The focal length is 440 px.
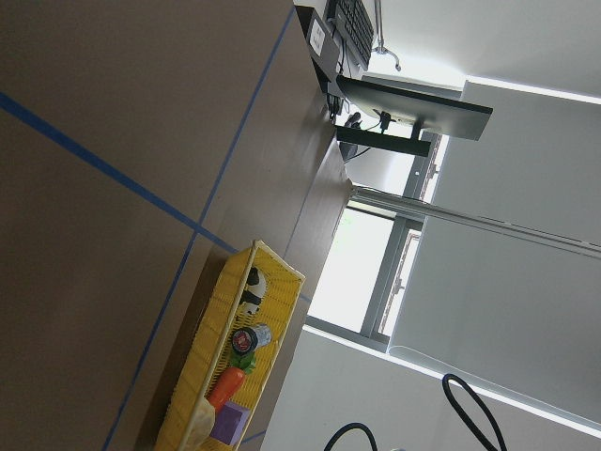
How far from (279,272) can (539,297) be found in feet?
6.261

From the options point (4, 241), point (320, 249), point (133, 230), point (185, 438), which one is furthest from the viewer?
point (320, 249)

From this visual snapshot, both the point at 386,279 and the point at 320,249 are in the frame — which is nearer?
the point at 320,249

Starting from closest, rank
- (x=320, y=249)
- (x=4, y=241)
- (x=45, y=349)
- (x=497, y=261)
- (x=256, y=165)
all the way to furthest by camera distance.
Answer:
(x=4, y=241) < (x=45, y=349) < (x=256, y=165) < (x=320, y=249) < (x=497, y=261)

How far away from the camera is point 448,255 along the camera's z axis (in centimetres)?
241.6

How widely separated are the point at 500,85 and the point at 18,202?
2.806m

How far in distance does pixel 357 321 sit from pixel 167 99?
92.19 inches

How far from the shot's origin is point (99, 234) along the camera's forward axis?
1.464 ft

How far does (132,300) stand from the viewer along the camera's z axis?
20.79 inches

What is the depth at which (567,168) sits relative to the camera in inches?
94.53

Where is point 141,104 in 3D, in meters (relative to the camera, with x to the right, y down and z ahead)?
(-0.165, -0.127, 0.452)

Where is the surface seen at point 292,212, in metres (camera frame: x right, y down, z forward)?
(-0.018, -0.032, 0.962)

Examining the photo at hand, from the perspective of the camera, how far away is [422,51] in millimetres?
2539

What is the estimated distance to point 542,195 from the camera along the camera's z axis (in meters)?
2.397

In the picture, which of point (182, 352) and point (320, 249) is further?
point (320, 249)

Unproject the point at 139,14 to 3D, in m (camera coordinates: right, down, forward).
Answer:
(-0.154, -0.204, 0.416)

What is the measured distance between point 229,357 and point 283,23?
59.4 cm

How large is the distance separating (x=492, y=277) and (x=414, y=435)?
0.905 metres

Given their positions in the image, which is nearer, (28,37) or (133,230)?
(28,37)

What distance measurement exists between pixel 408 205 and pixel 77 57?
3.656 ft

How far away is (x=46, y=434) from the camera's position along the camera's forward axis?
0.453 metres

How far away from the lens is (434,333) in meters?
2.321

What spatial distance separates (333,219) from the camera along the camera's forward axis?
1.305 meters
